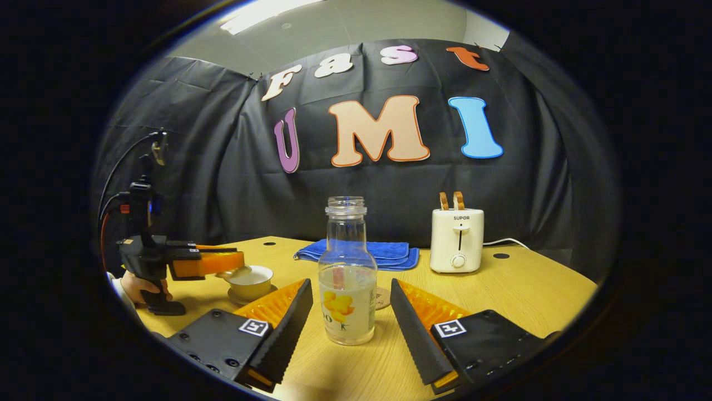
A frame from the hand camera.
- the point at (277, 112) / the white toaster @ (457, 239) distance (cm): 114.0
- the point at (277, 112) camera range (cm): 86.0
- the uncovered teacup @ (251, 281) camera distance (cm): 23.7
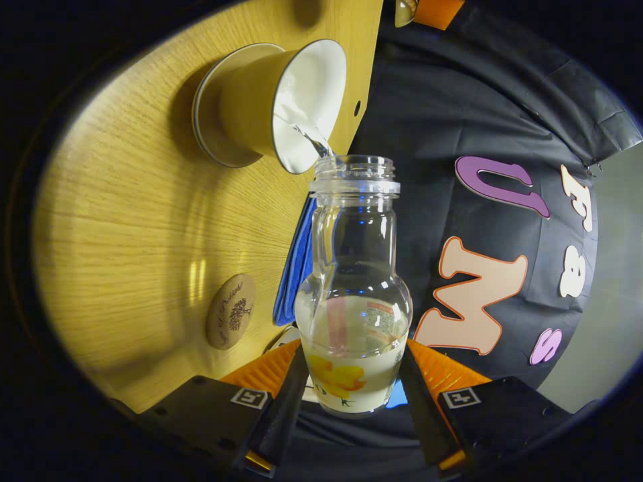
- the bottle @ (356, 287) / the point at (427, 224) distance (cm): 55.6
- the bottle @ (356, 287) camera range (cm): 9.1
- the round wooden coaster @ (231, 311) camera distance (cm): 19.5
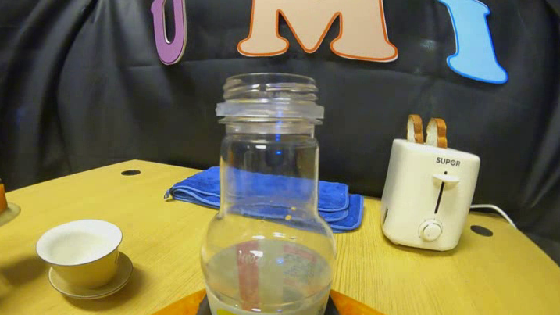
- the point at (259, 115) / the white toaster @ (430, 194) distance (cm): 31.0
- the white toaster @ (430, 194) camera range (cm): 29.8
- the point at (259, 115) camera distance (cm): 8.7
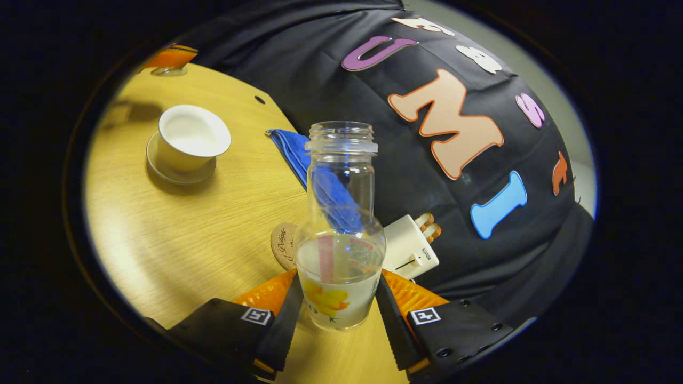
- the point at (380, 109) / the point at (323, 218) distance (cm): 57.3
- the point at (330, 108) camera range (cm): 57.4
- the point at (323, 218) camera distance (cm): 9.5
